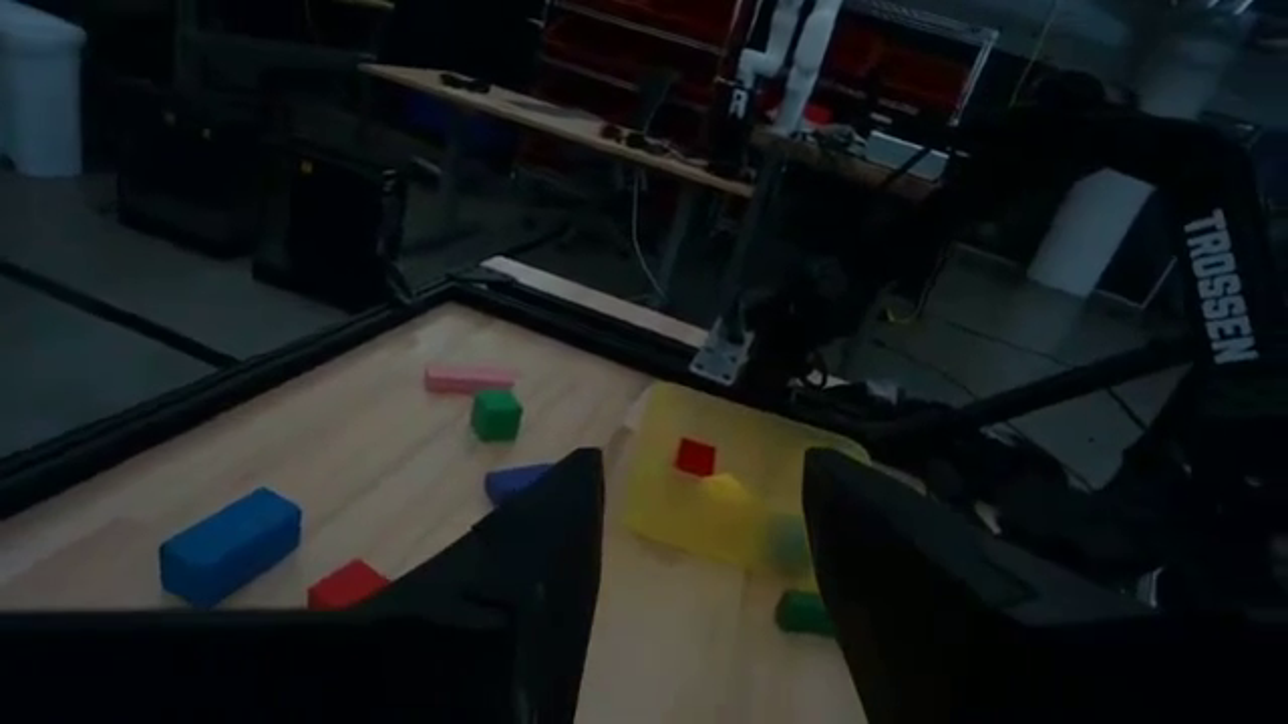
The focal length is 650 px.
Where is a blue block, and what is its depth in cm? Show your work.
Pixel: (244, 539)
Endpoints: (210, 517), (252, 578)
Span in pixels = sqrt((252 - 210)^2 + (578 - 517)^2) = 74 px
Physical span: about 4.0 cm
Depth = focal length * physical span / span in pixels = 650 * 4.0 / 74 = 35.1 cm
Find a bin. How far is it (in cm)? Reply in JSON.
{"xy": [43, 41], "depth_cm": 252.9}
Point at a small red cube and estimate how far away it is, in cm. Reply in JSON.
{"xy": [695, 455], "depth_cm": 53.2}
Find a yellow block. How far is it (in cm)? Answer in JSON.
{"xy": [727, 515], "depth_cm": 45.4}
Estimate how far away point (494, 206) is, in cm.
363.2
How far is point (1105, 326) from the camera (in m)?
4.37
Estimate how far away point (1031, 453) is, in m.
0.70
